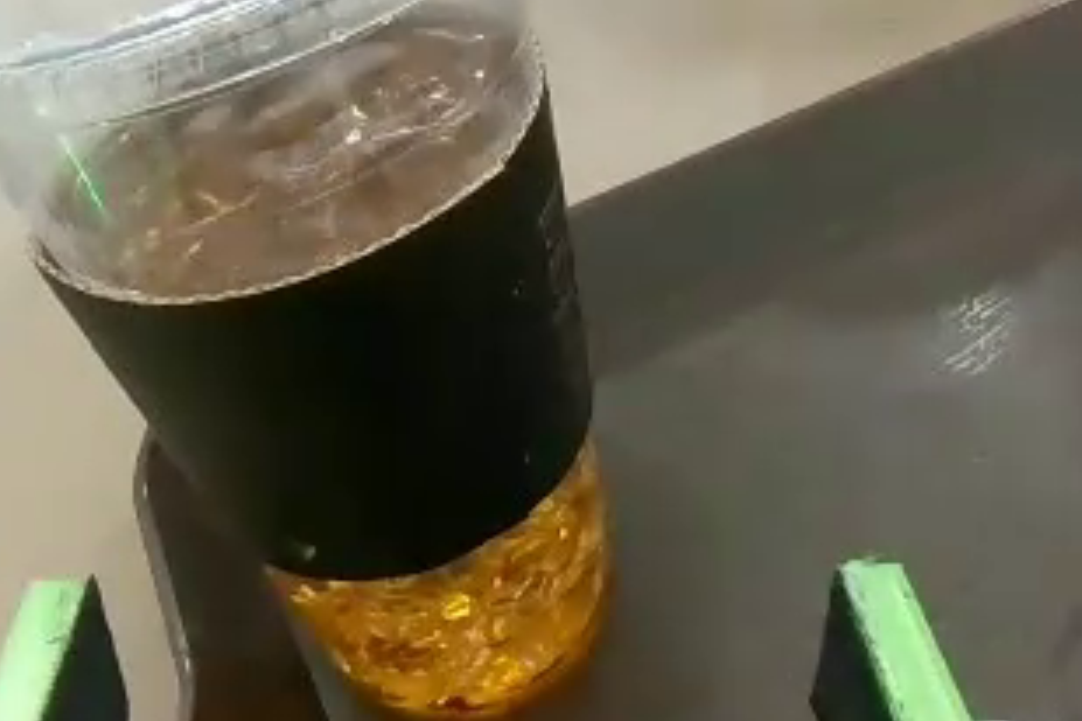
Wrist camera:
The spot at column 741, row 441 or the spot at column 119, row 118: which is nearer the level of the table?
spot at column 741, row 441
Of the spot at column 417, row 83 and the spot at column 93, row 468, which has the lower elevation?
spot at column 93, row 468
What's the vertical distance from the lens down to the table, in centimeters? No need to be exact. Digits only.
19
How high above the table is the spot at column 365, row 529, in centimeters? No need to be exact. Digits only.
7
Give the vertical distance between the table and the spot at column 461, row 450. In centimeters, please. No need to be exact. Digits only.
8
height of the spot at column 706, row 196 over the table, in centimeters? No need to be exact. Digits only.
2
